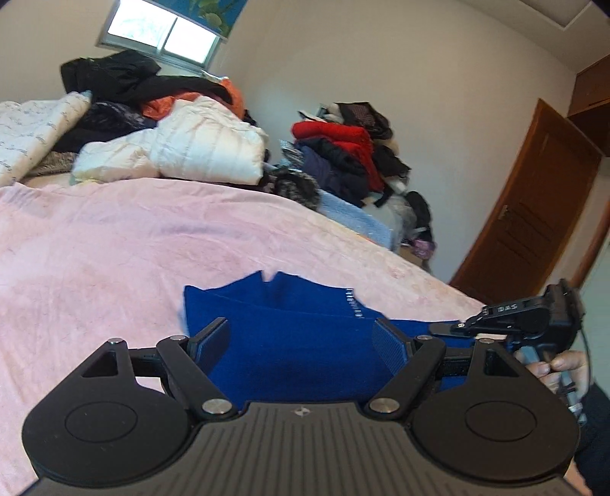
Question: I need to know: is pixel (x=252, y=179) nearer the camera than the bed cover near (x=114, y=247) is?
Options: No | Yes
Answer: No

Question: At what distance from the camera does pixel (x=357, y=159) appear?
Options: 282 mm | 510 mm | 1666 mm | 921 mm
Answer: 1666 mm

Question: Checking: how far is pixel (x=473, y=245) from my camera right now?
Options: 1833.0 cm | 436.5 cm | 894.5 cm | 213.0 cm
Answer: 213.0 cm

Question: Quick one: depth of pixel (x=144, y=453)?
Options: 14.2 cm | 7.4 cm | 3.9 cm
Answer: 3.9 cm

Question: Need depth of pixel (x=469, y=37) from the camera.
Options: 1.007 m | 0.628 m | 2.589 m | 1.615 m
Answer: 1.615 m

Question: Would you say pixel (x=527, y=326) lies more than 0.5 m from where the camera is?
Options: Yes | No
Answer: No

